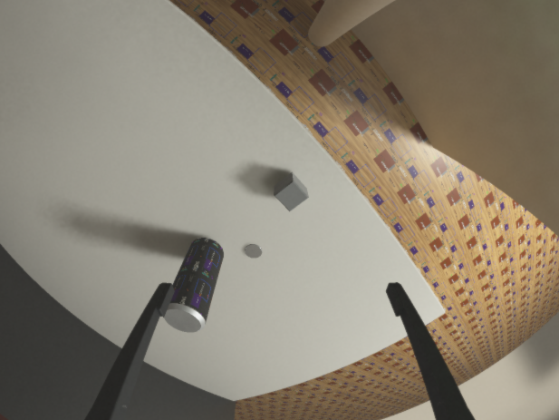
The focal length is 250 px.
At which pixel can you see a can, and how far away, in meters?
[195,286], 0.270 meters

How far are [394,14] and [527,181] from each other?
0.489 metres

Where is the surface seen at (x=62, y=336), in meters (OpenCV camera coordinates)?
(-0.580, 0.342, 0.435)

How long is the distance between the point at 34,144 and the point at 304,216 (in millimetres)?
472

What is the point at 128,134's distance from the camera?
0.280 metres

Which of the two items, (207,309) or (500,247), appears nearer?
(207,309)

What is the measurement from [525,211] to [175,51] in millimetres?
1861

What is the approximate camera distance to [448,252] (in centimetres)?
117.3

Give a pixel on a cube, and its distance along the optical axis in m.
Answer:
(291, 191), 0.288 m

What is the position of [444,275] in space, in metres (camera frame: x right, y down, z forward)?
(0.995, 0.395, 1.259)

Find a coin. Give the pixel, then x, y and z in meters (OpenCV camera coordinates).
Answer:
(253, 250), at (-0.038, 0.060, 0.364)

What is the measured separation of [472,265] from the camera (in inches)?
48.53

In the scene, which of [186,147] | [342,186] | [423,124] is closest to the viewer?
[186,147]

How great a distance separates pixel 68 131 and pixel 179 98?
0.199 meters

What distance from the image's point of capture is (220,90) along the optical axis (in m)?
0.258

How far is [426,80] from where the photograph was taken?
54.6cm

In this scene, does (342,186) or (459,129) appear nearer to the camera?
(342,186)

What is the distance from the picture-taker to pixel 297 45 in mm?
734

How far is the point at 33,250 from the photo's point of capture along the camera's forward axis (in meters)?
0.392

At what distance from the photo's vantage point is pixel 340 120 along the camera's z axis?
2.831ft
